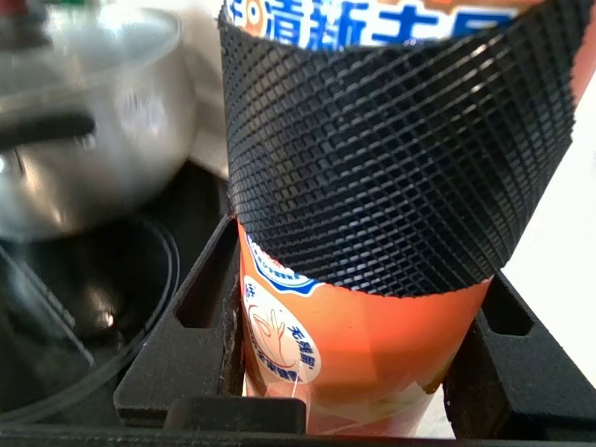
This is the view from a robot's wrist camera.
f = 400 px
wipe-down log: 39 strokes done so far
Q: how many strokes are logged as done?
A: The log says 39 strokes are done.
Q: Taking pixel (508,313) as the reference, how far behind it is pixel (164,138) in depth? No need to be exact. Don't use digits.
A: Twenty-five centimetres
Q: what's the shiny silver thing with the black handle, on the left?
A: It's a metal cooking pot.
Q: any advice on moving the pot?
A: Treat it as possibly hot and hold it by its black handle, keeping it level in case there's something inside.
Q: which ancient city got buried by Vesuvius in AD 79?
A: Pompeii (Herculaneum too)
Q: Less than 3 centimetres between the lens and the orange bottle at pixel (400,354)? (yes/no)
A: No
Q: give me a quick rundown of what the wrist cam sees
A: An orange package with blue and white Chinese lettering fills much of the view, right up at the gripper, with a black mesh-textured surface across its middle. Behind it on the left, a shiny metal pot sits on a dark, glossy surface. The right side is mostly bright white.
